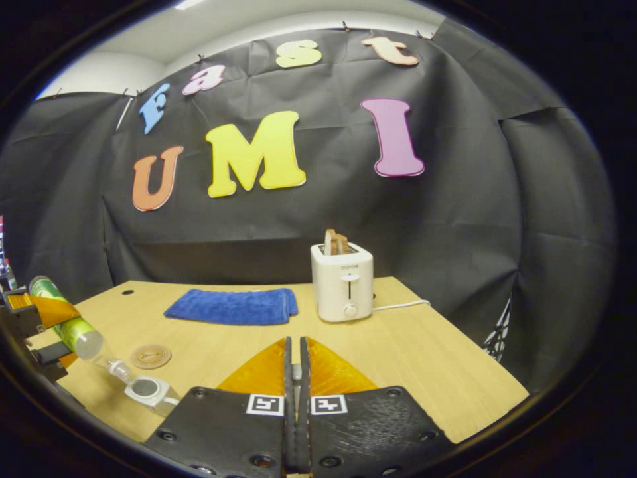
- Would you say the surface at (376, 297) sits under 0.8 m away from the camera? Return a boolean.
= true
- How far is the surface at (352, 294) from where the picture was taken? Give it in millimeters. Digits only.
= 407
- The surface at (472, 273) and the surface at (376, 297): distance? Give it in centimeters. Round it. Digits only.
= 33
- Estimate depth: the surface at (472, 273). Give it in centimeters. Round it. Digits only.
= 54
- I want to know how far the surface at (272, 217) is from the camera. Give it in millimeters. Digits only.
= 631
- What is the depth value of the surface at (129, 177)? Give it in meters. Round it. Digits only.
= 0.70
